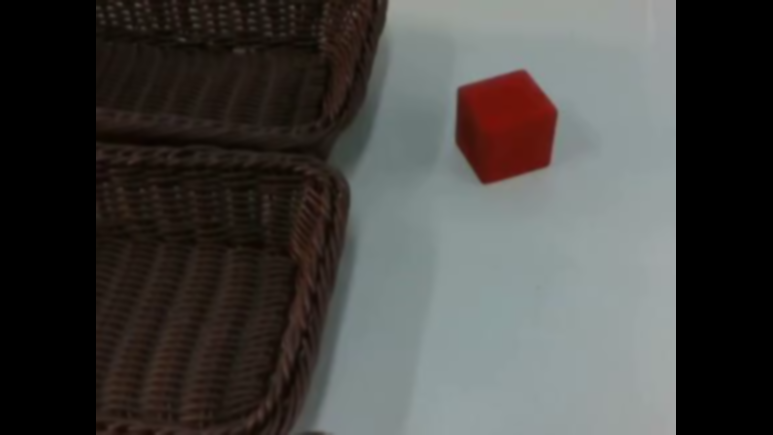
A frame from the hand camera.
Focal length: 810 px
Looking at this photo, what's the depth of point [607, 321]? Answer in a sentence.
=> The camera is 462 millimetres from point [607, 321].
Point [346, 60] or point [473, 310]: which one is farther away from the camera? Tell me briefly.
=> Point [346, 60], I'd say.
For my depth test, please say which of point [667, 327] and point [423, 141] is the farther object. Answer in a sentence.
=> Point [423, 141] is the more distant one.
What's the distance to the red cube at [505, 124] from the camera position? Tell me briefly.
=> Roughly 516 millimetres.
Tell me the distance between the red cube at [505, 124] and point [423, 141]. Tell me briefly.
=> roughly 79 millimetres
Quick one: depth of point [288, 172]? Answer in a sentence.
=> I'd estimate 471 millimetres.
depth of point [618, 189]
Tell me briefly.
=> About 535 millimetres.
